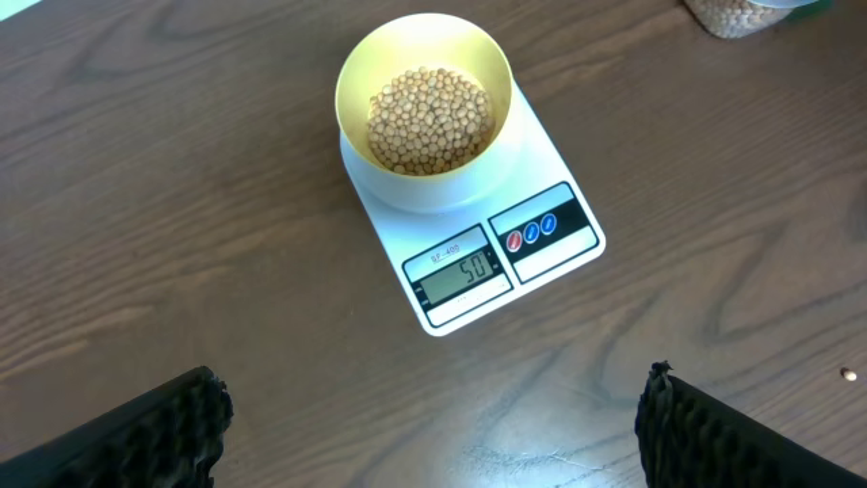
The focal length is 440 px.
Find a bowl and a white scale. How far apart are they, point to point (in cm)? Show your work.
Bowl: pixel (438, 41), depth: about 31.5 cm
White scale: pixel (474, 255), depth: about 32.9 cm
Offset in the image plane: about 15.6 cm
Depth offset = 32.9 - 31.5 = 1.4 cm
Straight-line distance = sqrt(offset in the image plane^2 + depth offset^2) = sqrt(15.6^2 + 1.4^2) = 15.7 cm
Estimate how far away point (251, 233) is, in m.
0.367
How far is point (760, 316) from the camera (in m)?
0.320
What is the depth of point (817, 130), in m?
0.345
